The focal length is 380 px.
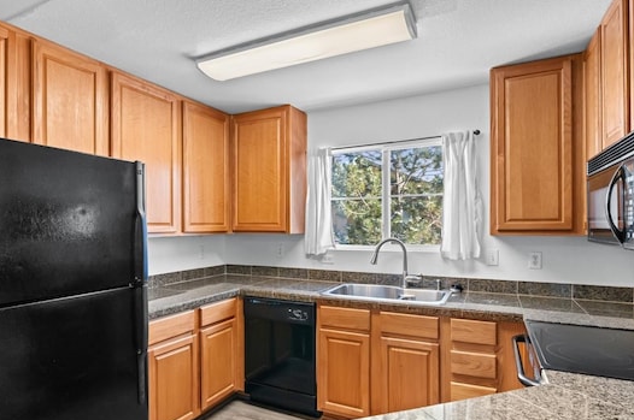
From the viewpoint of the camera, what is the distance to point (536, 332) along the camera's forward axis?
174cm

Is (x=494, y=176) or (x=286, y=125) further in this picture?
(x=286, y=125)

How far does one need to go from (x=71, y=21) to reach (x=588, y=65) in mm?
2633

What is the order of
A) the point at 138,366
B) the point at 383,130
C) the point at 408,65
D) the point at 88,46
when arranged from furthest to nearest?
the point at 383,130
the point at 408,65
the point at 88,46
the point at 138,366

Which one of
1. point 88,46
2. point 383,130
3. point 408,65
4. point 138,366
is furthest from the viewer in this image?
point 383,130

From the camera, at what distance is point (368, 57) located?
2.26 metres

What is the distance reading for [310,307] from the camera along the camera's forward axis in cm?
259

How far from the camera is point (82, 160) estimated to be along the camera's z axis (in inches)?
58.3

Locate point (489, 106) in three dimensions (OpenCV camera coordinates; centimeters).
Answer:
(112, -67, 260)

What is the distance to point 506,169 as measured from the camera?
2420mm

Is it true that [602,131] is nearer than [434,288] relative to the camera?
Yes

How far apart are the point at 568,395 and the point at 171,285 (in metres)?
2.60

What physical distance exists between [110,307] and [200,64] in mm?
1425

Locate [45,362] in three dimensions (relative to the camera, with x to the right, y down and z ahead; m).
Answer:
(-0.98, 0.55, 1.28)

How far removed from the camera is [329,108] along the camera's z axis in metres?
3.25

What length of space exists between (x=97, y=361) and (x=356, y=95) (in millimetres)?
2387

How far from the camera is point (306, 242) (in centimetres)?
323

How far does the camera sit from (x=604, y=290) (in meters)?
2.44

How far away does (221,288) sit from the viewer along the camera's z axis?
2.83 m

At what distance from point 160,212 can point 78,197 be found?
1119 millimetres

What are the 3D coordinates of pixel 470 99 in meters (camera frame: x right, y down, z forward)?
(1.08, -0.78, 2.82)

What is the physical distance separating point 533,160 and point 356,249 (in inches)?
54.2
